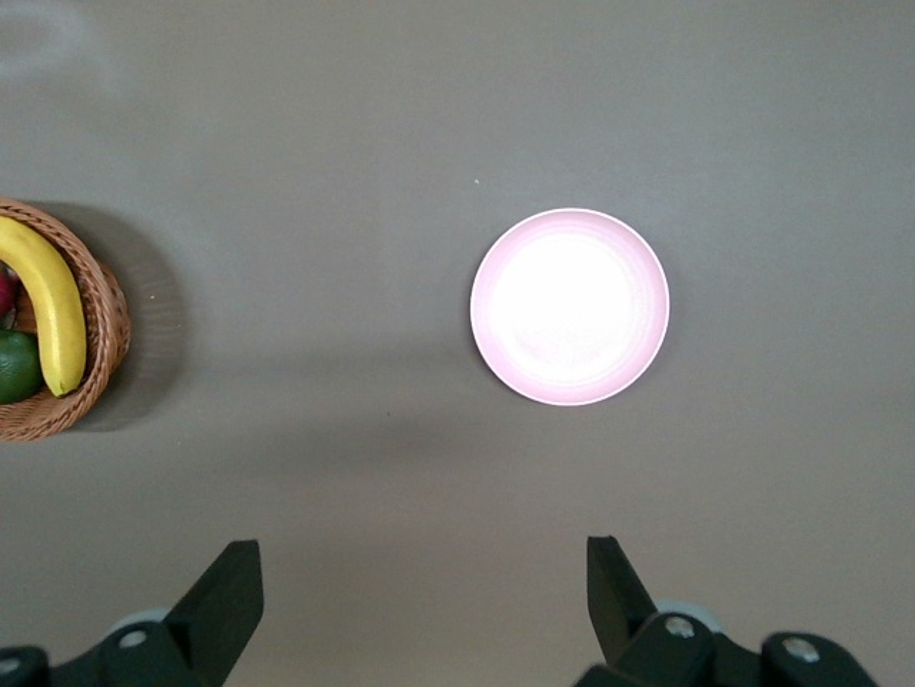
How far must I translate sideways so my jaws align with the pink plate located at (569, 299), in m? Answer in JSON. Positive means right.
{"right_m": 0.127}
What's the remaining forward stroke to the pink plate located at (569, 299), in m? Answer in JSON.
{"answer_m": 0.415}
